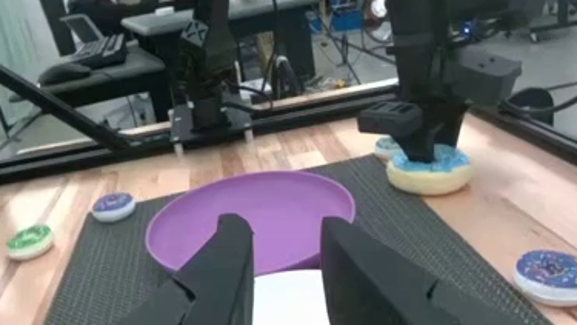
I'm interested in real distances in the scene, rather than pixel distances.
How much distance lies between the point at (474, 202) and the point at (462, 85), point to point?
Just about 4.4in.
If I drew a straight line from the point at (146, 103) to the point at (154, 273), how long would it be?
31.3in
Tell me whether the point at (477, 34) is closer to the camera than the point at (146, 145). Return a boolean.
true
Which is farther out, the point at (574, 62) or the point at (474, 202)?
The farther one is the point at (574, 62).
